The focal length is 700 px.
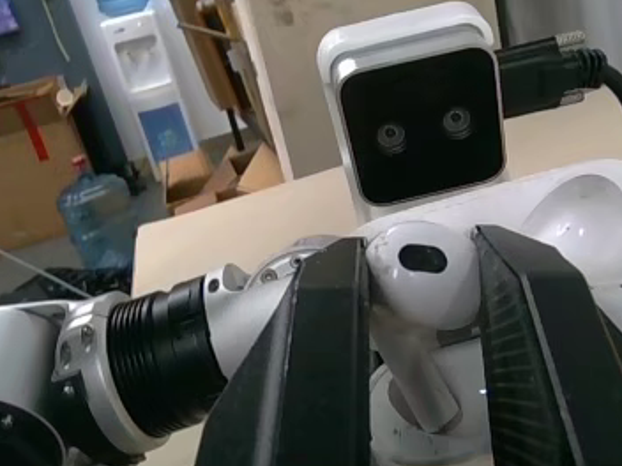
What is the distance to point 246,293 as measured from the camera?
261mm

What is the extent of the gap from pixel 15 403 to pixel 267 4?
95.8 centimetres

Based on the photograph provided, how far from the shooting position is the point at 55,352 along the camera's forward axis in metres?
0.271

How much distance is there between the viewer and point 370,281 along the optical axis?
0.094m

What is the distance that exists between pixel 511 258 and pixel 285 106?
1120 millimetres

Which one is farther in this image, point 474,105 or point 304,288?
point 474,105

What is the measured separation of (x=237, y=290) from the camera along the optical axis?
0.265 m

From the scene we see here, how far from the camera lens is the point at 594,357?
2.55 inches

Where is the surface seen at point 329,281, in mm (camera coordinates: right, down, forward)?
(2, 5, 80)

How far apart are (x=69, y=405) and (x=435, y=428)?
189 millimetres

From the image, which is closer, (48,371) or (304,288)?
(304,288)

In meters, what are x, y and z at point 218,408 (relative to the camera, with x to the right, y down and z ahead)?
(-0.009, 0.017, 0.068)

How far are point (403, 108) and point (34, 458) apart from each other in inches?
6.95

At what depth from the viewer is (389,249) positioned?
94mm

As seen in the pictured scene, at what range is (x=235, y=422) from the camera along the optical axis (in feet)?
0.214

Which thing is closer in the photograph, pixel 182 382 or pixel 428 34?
pixel 428 34

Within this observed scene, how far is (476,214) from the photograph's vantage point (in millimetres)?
123

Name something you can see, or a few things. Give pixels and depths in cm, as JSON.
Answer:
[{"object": "earbuds", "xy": [421, 290], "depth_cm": 9.2}, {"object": "open case", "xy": [582, 221], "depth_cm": 12.0}]
